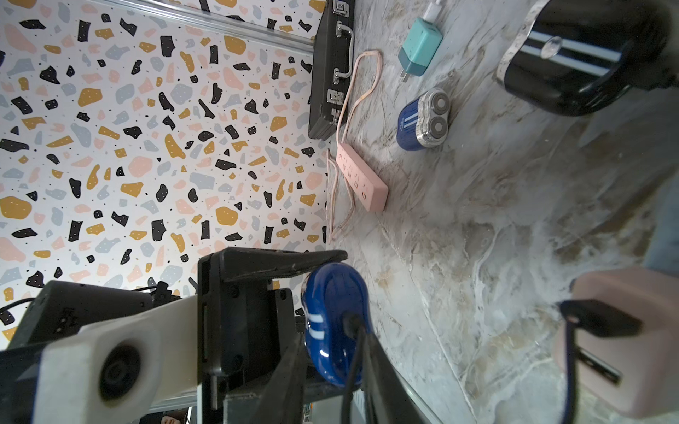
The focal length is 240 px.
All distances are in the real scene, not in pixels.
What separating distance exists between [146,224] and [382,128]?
0.695 m

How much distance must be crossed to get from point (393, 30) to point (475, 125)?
0.853 ft

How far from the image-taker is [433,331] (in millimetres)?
263

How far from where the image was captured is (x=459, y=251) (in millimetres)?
234

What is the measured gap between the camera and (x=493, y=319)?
19.7 centimetres

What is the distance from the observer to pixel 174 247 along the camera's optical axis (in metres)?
0.695

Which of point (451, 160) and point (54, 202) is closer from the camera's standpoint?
point (451, 160)

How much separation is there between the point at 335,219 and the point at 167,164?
515mm

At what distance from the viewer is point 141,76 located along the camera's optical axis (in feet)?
2.203

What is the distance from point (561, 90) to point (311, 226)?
0.707 metres

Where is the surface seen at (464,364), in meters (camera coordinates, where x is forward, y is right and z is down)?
(0.223, 0.122, 0.135)

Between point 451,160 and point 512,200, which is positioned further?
point 451,160

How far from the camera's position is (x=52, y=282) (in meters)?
0.149

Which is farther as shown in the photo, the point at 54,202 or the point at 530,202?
the point at 54,202

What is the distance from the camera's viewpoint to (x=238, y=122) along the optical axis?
2.441 ft

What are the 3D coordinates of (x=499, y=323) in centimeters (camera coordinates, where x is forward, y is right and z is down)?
(19.1, 13.4, 8.5)

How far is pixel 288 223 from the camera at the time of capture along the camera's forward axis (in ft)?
2.571

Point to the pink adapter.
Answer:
(617, 340)
